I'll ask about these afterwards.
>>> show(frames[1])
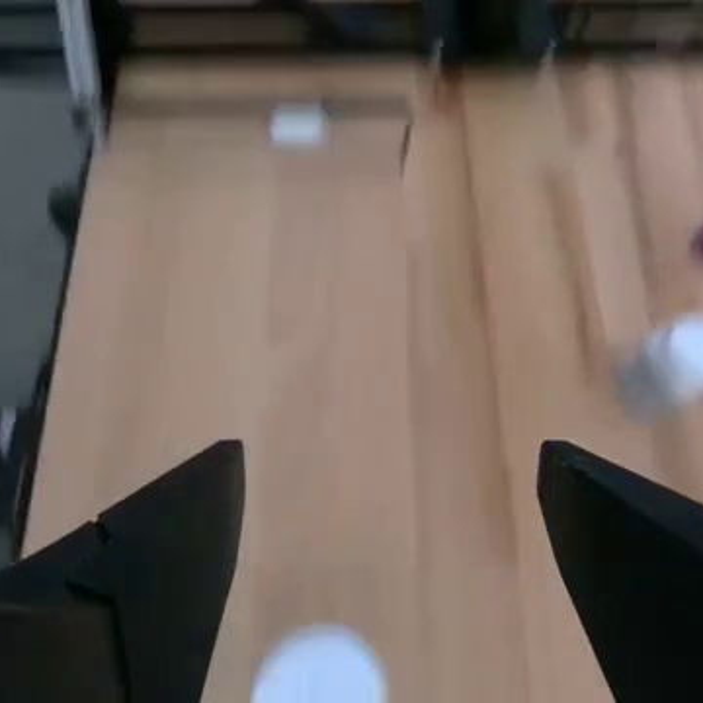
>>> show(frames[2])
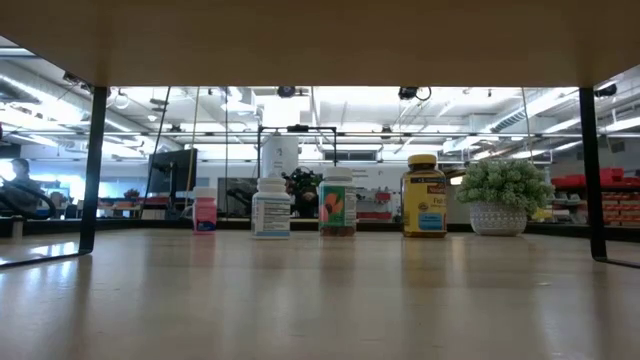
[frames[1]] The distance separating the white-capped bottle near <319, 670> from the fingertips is 6 inches.
